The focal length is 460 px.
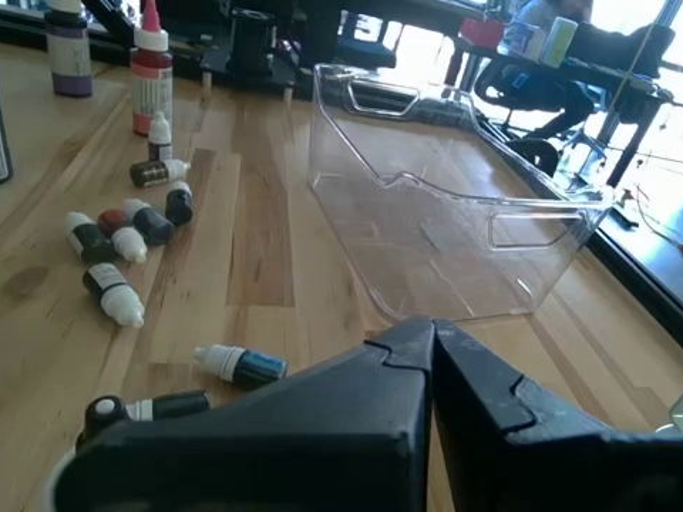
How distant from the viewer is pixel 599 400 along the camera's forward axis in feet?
0.942

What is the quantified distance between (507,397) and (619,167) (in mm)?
3420

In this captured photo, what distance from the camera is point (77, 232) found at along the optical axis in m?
0.304

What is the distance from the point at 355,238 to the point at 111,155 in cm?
22.8

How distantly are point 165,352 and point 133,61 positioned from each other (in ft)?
1.013

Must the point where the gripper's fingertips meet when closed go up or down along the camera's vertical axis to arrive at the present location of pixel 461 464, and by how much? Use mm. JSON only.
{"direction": "down", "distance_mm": 17}

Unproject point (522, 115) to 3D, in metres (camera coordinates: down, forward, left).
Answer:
(-1.057, 3.333, -1.369)

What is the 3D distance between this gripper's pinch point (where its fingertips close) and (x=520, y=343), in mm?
243

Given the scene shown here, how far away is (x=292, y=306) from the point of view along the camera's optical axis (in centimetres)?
30.6

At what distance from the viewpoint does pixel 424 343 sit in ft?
0.286

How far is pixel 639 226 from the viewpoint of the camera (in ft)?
8.677

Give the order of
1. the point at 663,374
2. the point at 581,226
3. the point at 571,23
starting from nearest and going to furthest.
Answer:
the point at 581,226
the point at 663,374
the point at 571,23

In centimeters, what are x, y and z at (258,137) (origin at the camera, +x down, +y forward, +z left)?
(-13.3, 52.7, 9.1)

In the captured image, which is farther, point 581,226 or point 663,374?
point 663,374

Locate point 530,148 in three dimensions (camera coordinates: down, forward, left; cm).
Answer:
(-15.4, 63.1, -27.0)

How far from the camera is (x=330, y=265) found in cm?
35.4

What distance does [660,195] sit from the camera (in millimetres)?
3178

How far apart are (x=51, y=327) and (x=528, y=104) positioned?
10.021 ft

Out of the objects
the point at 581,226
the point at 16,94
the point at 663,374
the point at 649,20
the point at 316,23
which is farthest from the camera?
the point at 649,20

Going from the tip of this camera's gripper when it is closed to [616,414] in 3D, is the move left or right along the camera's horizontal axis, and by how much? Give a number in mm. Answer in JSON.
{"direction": "right", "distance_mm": 156}

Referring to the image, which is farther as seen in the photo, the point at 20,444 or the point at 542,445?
the point at 20,444

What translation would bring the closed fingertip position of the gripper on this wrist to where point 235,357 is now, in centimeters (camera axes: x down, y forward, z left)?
(3.4, 13.6, 7.6)

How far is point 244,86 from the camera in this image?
64.6 centimetres

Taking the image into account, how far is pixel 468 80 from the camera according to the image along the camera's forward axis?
9.107 feet

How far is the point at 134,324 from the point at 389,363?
0.220 metres

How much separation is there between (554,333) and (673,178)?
427.9cm
